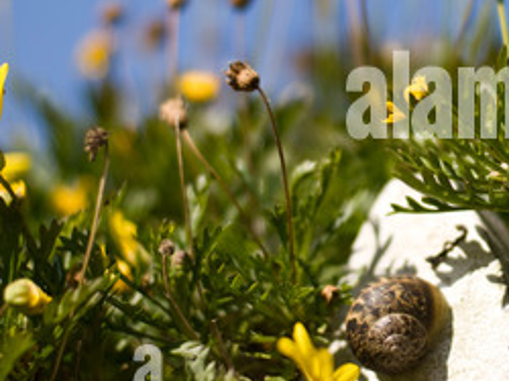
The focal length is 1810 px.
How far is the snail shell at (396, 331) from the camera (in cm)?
55.5
